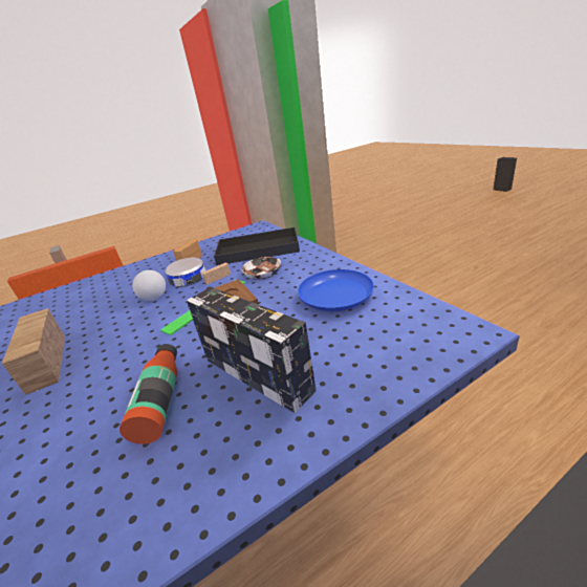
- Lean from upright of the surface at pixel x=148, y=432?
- Approx. 0 deg.
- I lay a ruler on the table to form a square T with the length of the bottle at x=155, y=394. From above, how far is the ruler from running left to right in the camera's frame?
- Approx. 1 deg.
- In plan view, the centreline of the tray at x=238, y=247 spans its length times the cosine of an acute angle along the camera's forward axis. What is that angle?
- Approx. 90 deg.
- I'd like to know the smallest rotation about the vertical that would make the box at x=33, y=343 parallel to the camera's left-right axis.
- Approx. 62 deg.
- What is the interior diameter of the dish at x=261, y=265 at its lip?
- Approx. 3 inches.
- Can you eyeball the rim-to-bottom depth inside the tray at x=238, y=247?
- Approx. 1 inch.
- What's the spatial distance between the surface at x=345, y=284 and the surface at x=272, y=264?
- Approx. 8 inches.
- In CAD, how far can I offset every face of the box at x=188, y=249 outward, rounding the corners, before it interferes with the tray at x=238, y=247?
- Approx. 2 inches.
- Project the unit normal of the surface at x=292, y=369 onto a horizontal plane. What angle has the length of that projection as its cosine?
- Approx. 0 deg.
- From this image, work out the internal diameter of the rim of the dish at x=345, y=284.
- Approx. 5 inches.
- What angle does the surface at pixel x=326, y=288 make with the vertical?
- Approx. 90 deg.
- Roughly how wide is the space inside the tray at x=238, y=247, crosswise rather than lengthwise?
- Approx. 4 inches.
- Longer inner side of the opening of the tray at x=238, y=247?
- Approx. 8 inches.
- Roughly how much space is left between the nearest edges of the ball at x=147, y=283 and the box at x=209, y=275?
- Approx. 3 inches.
